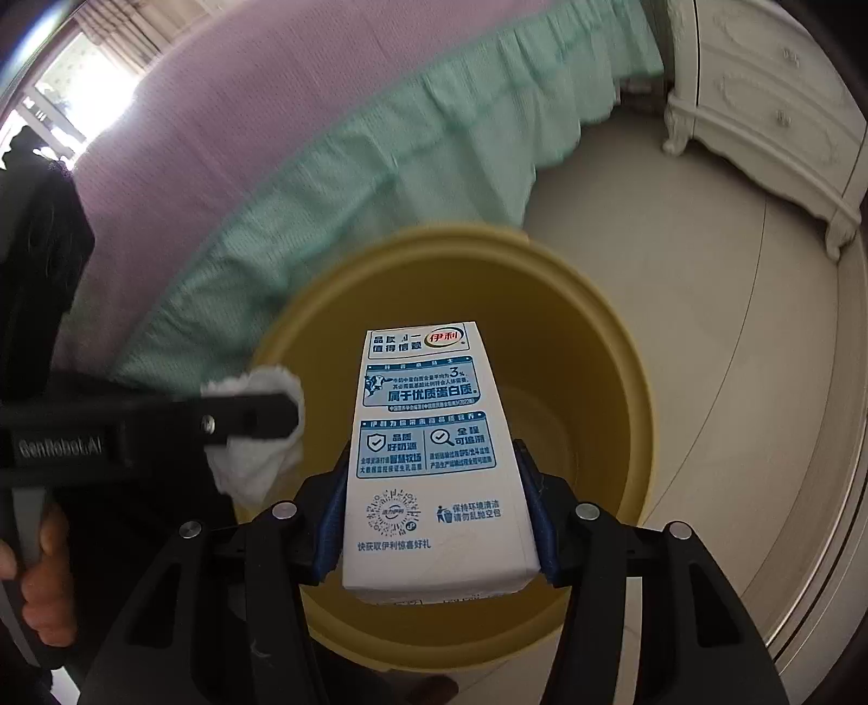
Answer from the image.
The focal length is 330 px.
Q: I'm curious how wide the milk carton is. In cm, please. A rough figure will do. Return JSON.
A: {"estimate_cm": 5}
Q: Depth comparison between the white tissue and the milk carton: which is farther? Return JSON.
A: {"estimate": "white tissue"}
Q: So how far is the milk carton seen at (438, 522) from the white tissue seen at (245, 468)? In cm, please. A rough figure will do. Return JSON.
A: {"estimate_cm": 7}
